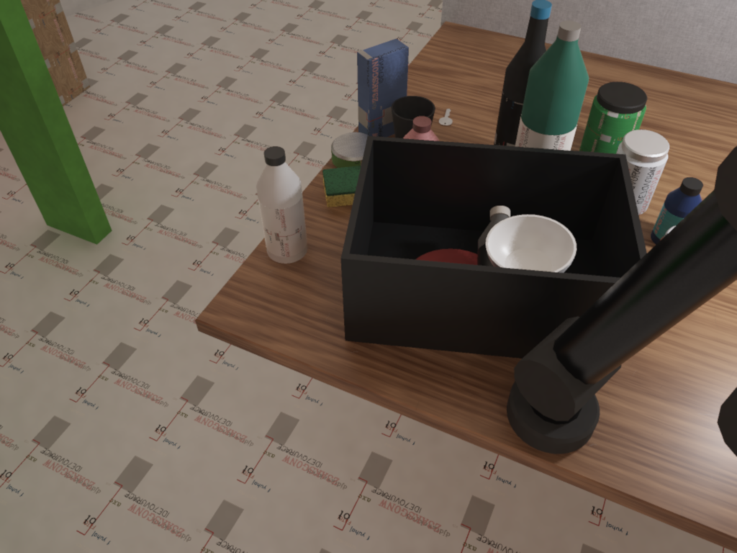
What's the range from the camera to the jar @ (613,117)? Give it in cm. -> 113.3
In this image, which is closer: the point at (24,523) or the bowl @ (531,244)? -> bowl @ (531,244)
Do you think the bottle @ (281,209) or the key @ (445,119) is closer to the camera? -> bottle
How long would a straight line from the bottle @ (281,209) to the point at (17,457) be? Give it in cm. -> 111.7
